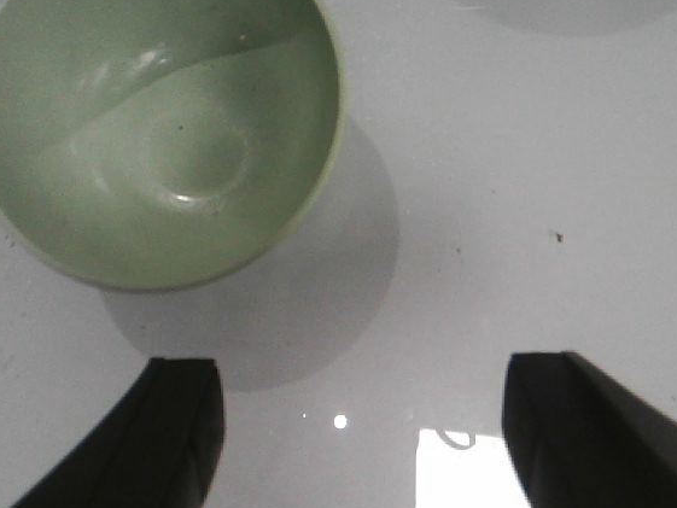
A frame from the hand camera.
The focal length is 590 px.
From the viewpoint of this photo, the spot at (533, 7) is 27.0 cm away.
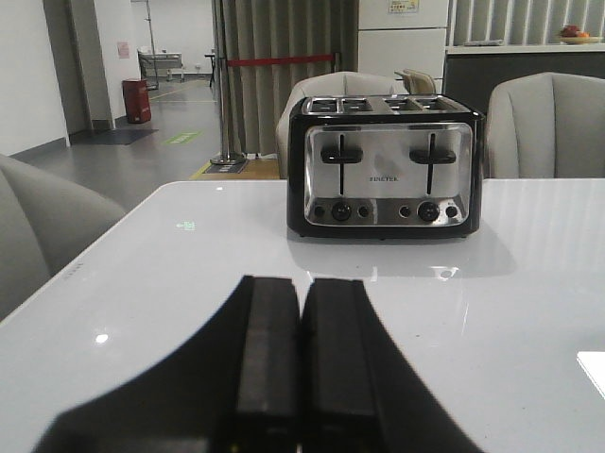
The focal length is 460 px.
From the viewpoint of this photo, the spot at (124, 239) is 67.6 cm away.
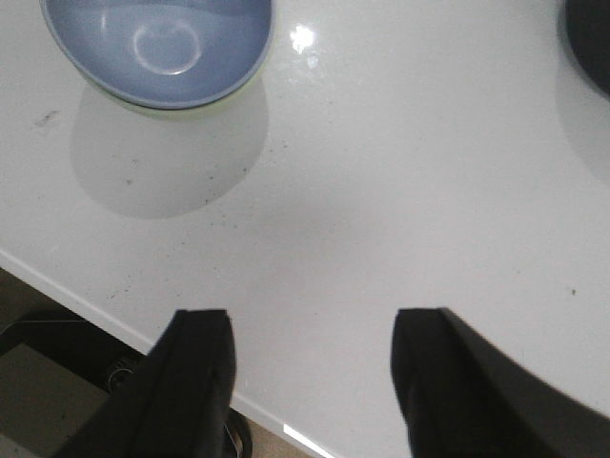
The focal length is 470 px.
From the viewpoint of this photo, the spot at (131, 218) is 33.3 cm away.
